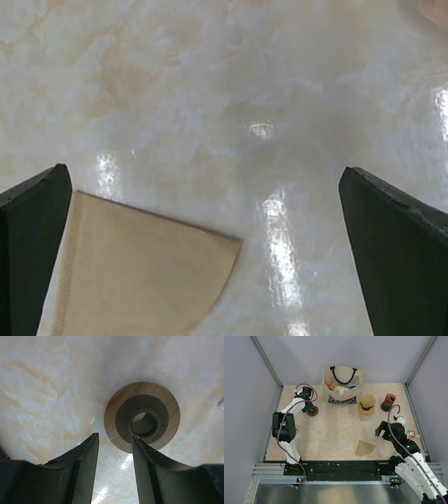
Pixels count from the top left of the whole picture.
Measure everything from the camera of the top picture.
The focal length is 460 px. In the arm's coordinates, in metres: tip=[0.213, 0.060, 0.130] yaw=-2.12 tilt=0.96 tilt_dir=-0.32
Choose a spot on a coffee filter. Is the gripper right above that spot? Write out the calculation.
Coffee filter: pixel (141, 291)
Where the gripper would land: (272, 159)
Offset right in the image ~ -0.084 m
Offset up in the image ~ -0.085 m
Image right, in the arm's axes = (cos(yaw), sin(yaw)) = (cos(-2.12), sin(-2.12)) = (-0.522, -0.853)
Image up, in the arm's axes = (-sin(yaw), cos(yaw)) = (0.853, -0.522)
Move = offset right * image right + offset up * image up = -0.084 * (-0.522, -0.853) + (-0.085) * (0.853, -0.522) = (-0.029, 0.116) m
Target = tip + move = (0.213, 0.060) + (-0.029, 0.116) = (0.184, 0.176) m
Distance to move = sqrt((-0.029)**2 + 0.116**2) = 0.120 m
Lined up (within 0.02 m)? 0.120 >= 0.02, so no
